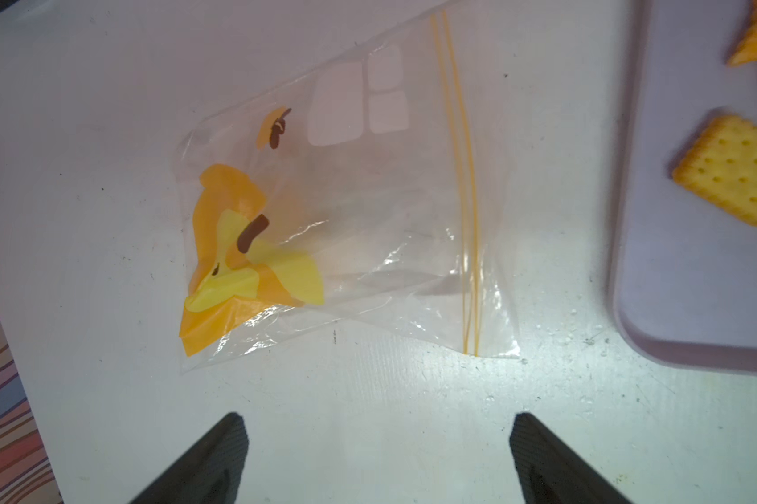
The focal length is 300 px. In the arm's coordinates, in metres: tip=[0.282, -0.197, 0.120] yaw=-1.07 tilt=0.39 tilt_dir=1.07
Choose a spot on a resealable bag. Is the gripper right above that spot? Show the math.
Resealable bag: at (364, 209)
Where the gripper would land: (411, 317)
Offset right in the image: about -0.032 m
Offset up in the image: about 0.067 m
Image right, in the arm's axes = (cos(yaw), sin(yaw)) = (cos(-1.07), sin(-1.07)) = (0.480, -0.877)
Image up, in the arm's axes = (-sin(yaw), cos(yaw)) = (0.877, 0.480)
Move = offset right * image right + offset up * image up = -0.032 * (0.480, -0.877) + 0.067 * (0.877, 0.480) = (0.043, 0.060) m
New position = tip + move = (0.282, -0.197) + (0.043, 0.060) = (0.325, -0.137) m
Length of the move = sqrt(0.043^2 + 0.060^2) = 0.074 m
Lined up (within 0.02 m)? 0.074 >= 0.02, so no
